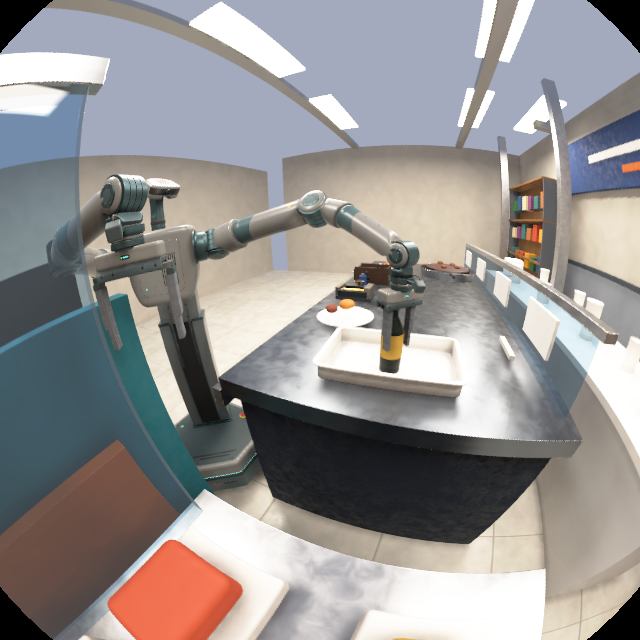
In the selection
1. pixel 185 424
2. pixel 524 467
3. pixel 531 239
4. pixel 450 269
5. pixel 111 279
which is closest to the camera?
pixel 111 279

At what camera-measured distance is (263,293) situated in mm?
4963

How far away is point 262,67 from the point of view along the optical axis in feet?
5.38

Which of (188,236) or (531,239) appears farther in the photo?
(531,239)

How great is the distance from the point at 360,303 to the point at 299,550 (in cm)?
127.6

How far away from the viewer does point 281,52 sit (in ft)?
4.68

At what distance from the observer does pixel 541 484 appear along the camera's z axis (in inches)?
32.71

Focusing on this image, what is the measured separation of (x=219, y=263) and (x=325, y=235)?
2.79 m

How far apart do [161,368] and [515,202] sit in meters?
6.00

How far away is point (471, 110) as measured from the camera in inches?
87.83

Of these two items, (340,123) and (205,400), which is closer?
(205,400)

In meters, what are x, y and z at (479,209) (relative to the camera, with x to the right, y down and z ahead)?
(3.649, -2.528, 4.556)

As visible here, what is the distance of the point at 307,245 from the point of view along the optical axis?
6634mm

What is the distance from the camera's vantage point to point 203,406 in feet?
4.18

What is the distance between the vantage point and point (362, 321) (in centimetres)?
116.1

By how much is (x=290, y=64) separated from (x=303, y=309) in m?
3.43

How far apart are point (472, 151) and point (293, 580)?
674.1 cm

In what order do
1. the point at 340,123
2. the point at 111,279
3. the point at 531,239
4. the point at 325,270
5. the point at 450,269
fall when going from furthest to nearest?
the point at 325,270, the point at 340,123, the point at 531,239, the point at 450,269, the point at 111,279

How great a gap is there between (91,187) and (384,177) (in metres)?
5.94

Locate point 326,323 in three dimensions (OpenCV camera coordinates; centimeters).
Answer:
(3.0, 1.6, 115.1)

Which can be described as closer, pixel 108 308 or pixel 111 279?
pixel 111 279

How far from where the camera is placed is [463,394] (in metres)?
0.64

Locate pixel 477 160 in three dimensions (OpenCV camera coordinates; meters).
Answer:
(3.588, -3.634, 4.117)
